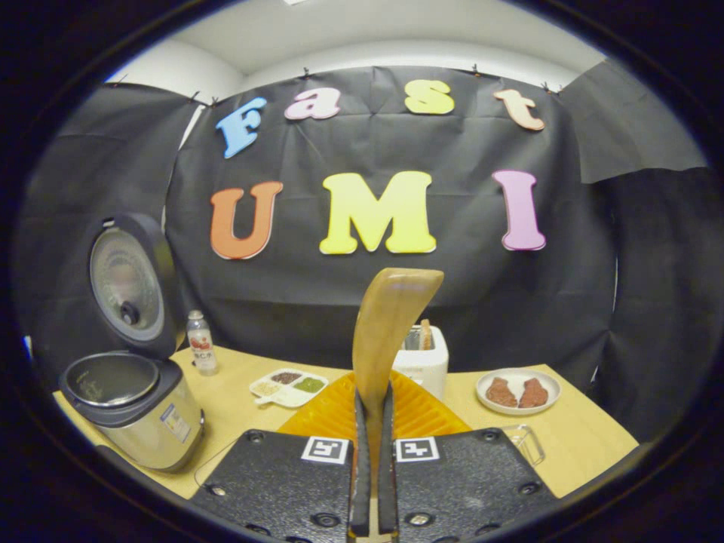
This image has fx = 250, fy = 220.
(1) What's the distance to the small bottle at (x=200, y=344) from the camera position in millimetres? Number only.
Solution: 466
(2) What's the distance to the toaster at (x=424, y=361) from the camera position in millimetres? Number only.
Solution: 344
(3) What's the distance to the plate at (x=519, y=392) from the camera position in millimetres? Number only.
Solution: 381
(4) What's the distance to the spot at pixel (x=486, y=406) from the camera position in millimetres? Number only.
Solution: 363
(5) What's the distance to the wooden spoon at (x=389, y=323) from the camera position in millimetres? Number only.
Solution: 93
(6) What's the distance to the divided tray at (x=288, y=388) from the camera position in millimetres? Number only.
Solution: 469
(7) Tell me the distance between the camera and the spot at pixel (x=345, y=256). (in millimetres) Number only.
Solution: 721
